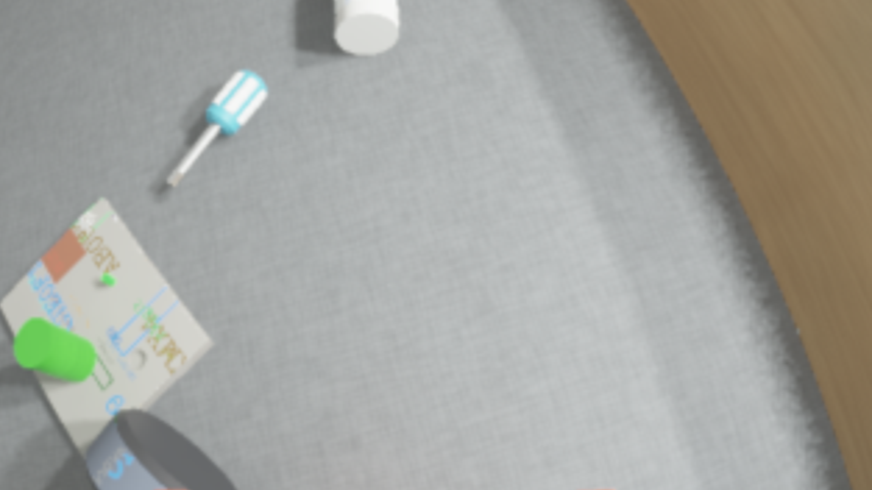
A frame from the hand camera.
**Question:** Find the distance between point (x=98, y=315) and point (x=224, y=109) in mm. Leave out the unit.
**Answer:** 156

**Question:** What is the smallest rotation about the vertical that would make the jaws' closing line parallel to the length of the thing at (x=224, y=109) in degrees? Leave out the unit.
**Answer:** 56

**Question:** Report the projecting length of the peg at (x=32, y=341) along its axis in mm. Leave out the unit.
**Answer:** 47

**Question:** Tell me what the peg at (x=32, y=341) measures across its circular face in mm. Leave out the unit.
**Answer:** 30

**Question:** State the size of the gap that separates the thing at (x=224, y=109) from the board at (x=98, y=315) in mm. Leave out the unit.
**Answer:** 42

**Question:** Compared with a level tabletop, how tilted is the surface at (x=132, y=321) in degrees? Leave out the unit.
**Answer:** 0

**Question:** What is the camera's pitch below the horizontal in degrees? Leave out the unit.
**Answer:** 67

